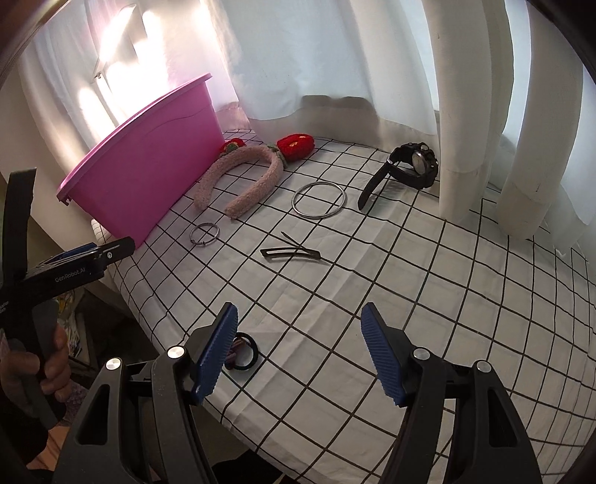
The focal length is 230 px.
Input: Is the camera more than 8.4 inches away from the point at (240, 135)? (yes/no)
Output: yes
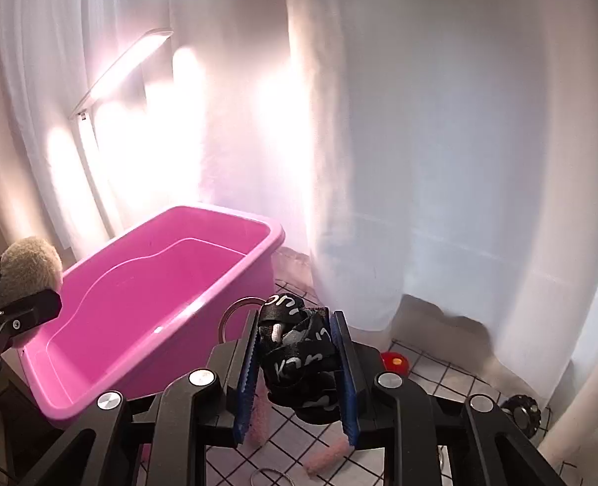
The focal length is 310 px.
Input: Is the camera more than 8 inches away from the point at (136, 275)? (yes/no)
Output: yes
